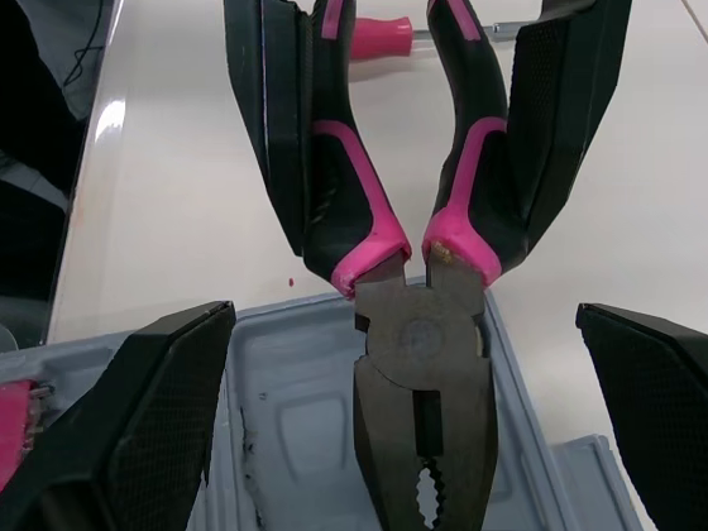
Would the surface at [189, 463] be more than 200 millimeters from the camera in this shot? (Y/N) N
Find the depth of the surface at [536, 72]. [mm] around 97 millimeters
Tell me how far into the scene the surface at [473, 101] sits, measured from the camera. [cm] around 11.7 centimeters
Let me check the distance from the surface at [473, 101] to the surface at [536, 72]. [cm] around 2.2 centimeters
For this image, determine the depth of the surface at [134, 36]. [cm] around 31.5 centimeters
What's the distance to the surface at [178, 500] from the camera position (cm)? around 7.5 centimeters
